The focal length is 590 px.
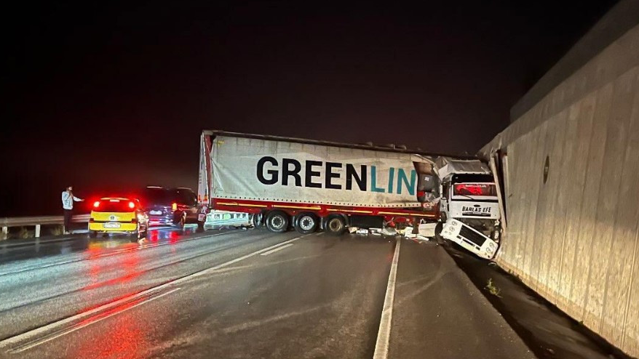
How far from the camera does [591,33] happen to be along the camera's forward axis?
70.3 feet

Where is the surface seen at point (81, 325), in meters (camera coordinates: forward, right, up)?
(7.35, -3.00, -1.84)

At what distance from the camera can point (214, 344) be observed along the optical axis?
6695 mm

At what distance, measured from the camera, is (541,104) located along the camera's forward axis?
529 inches

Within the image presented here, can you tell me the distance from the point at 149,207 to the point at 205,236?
5.46m

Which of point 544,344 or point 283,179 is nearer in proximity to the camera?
point 544,344

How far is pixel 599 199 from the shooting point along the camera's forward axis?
8501 mm

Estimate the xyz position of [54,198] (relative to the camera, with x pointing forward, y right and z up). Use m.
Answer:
(61.71, -27.93, -2.04)

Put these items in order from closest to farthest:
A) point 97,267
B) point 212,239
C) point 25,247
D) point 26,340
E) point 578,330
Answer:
point 26,340, point 578,330, point 97,267, point 25,247, point 212,239

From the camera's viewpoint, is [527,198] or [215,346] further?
[527,198]

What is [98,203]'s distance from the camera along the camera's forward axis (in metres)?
20.9

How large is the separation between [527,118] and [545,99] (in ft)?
5.95

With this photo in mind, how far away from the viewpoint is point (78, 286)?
33.9 feet

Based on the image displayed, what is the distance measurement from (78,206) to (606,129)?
40.5 m

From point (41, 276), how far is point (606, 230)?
392 inches

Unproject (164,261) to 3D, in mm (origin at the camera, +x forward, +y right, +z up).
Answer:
(14329, -3791, -1999)

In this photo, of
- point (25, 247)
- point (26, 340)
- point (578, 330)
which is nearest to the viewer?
point (26, 340)

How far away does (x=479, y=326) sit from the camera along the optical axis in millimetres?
8124

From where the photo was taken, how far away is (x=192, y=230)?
2740 centimetres

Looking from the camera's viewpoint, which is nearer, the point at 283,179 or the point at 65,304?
the point at 65,304

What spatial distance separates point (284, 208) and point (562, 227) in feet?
53.9

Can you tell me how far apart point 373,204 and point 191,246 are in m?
10.0

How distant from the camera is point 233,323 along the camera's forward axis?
7.80 m
